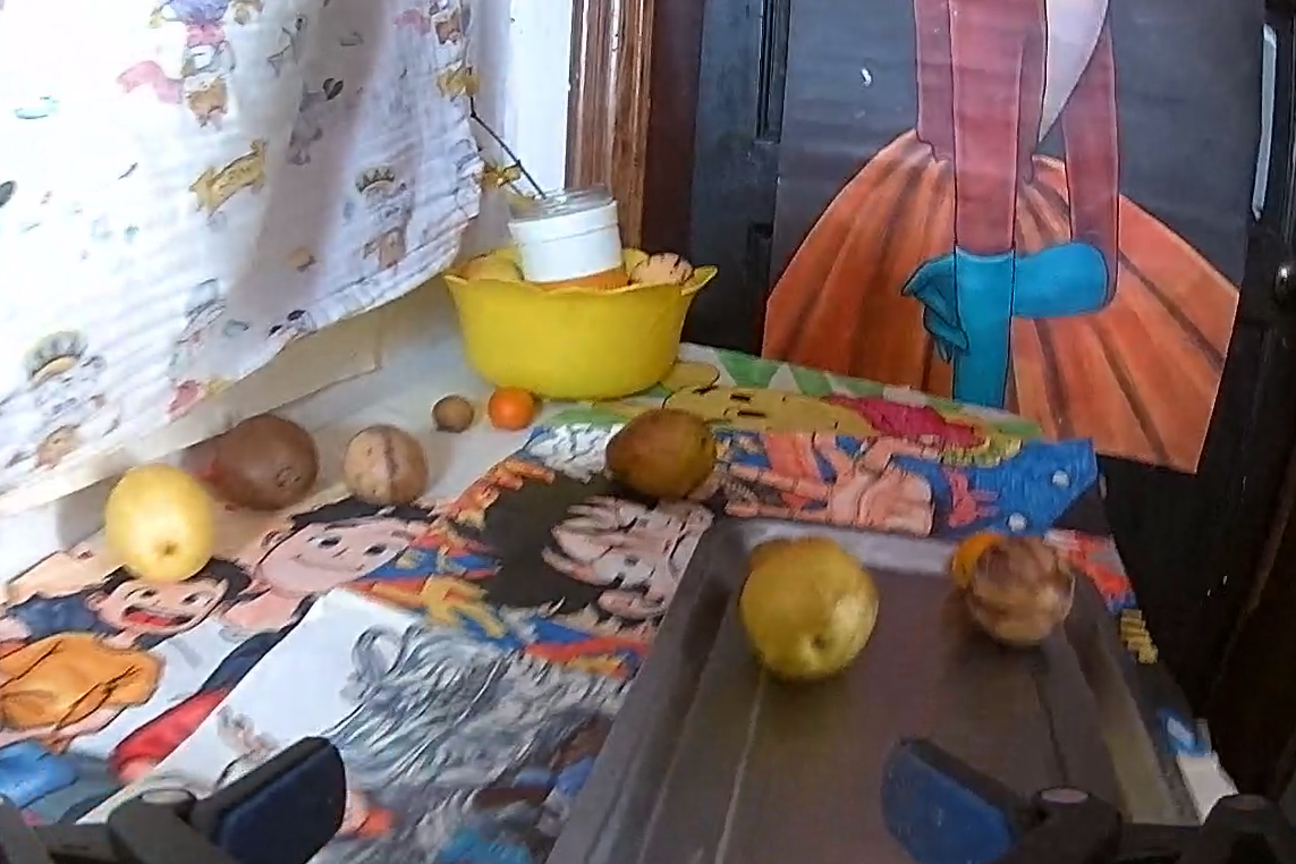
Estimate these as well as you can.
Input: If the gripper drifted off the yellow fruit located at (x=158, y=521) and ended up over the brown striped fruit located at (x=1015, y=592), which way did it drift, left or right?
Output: right
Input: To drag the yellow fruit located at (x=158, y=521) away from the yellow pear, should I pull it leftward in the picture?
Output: yes
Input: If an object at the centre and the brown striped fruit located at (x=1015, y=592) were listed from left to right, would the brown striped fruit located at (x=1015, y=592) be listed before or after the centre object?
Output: after
